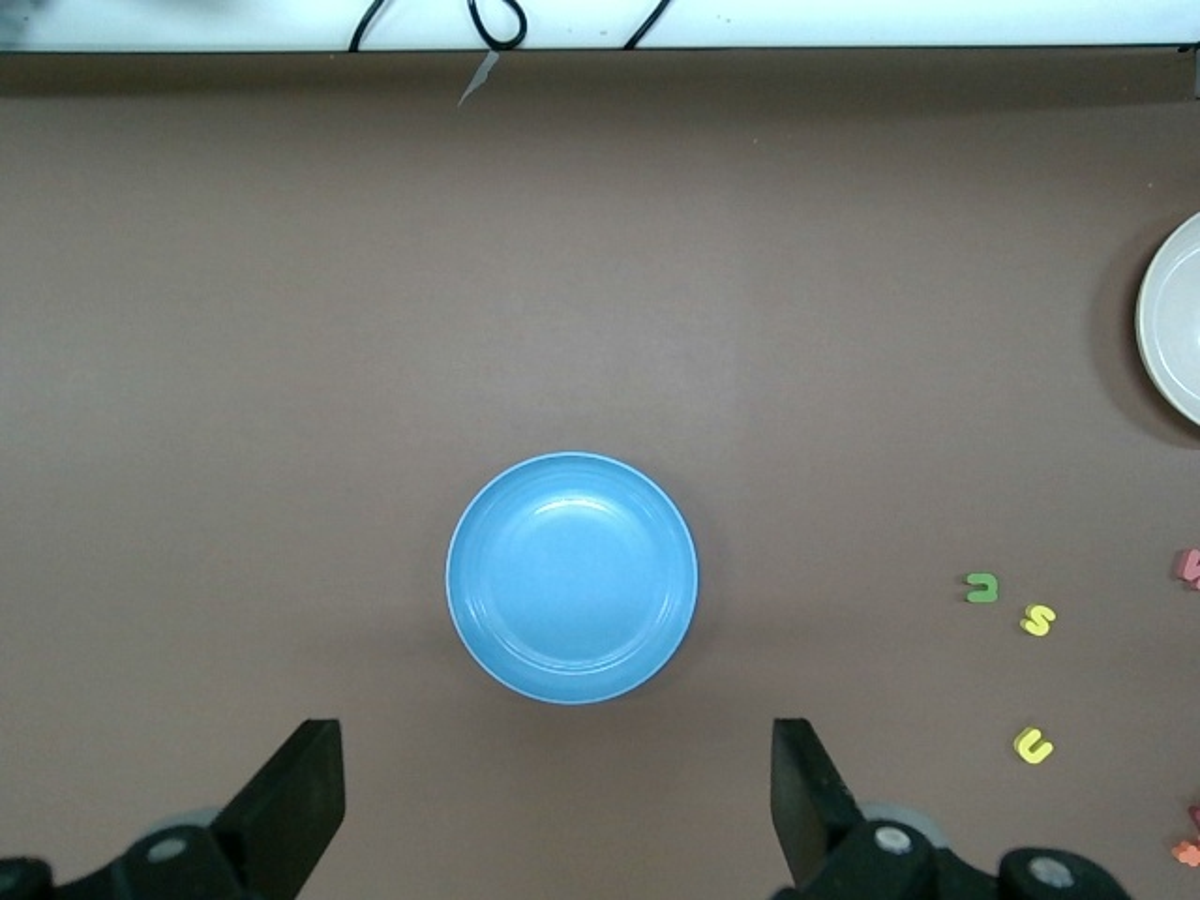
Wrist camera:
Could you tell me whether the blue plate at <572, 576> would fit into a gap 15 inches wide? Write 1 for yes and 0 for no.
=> 1
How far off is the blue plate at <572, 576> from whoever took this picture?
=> It's roughly 58.6 centimetres from the lens.
